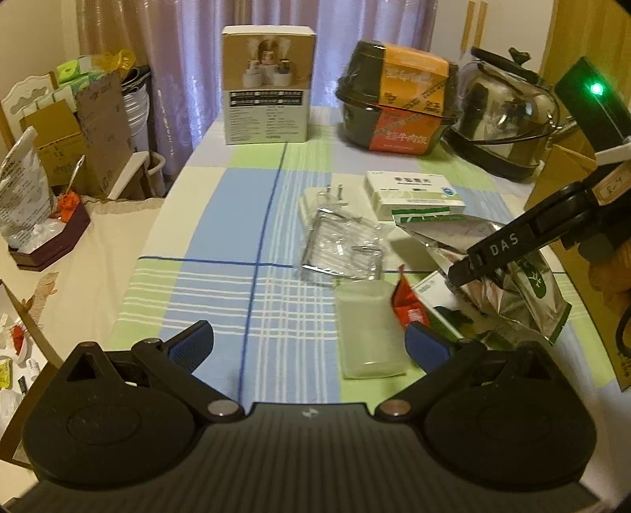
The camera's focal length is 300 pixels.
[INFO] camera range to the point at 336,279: 272 mm
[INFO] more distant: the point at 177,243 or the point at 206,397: The point at 177,243
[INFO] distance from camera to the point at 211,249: 285 mm
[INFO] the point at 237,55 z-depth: 332 mm
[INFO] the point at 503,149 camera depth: 425 mm
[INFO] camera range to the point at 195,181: 362 mm
